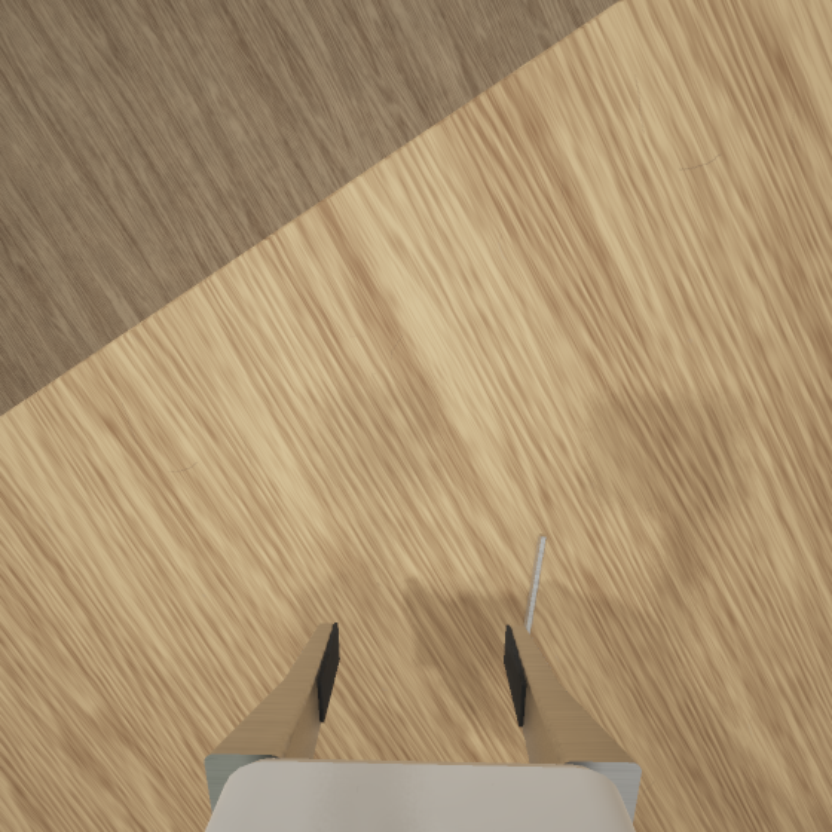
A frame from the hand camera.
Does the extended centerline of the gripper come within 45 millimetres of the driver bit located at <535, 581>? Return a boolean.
false
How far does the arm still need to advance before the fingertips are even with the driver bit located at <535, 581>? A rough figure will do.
67 millimetres
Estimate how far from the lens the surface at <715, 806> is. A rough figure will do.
240 millimetres
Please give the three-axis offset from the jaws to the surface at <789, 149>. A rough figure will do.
right: 164 millimetres, then up: 192 millimetres, then forward: 78 millimetres
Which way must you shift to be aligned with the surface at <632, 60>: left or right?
right
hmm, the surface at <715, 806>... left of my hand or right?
right
